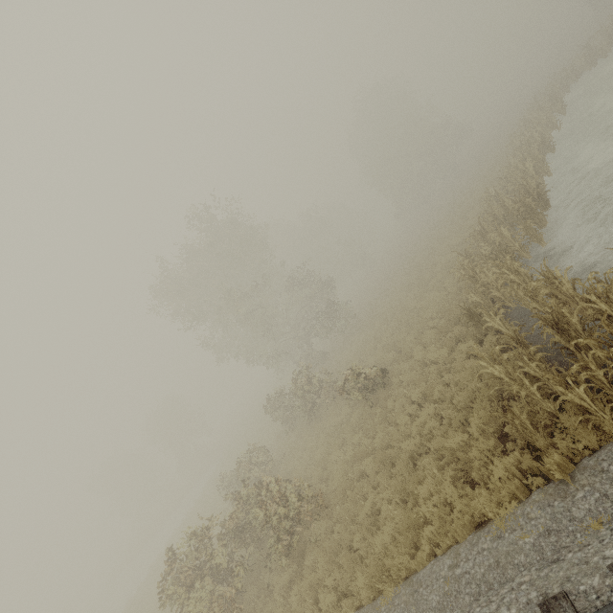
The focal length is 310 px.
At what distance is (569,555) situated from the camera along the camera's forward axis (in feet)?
14.3

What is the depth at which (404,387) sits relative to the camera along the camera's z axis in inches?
496

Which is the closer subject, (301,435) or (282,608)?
(282,608)

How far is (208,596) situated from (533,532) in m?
9.83

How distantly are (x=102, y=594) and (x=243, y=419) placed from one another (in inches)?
1122

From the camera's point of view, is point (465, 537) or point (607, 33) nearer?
point (465, 537)

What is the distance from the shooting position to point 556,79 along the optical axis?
27281 millimetres

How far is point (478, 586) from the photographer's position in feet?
16.7

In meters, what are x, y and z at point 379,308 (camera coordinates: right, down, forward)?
(5.87, 0.19, 24.56)

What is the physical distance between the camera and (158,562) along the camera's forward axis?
25344 millimetres

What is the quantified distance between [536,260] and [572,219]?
211 cm

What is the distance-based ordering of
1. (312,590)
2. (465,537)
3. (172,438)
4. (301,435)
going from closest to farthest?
(465,537), (312,590), (301,435), (172,438)

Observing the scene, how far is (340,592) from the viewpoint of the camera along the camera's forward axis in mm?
7980

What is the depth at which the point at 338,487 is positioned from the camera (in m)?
10.5

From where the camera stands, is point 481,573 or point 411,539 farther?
point 411,539

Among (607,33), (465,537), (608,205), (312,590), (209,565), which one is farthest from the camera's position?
(607,33)

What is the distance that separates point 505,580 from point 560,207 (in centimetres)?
1453
